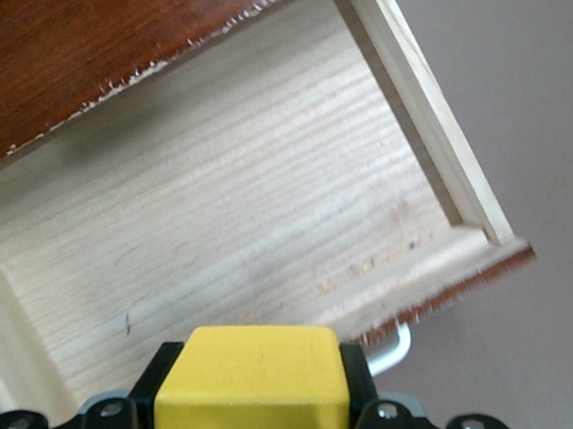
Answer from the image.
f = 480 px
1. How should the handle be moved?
Gently, in a straight line
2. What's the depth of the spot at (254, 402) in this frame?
~4.6 inches
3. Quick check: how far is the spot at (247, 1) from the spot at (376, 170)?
~5.6 inches
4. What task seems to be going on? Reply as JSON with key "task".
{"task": "opening or closing a drawer"}
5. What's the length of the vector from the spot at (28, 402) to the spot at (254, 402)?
~10.1 inches
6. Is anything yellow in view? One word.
Yes
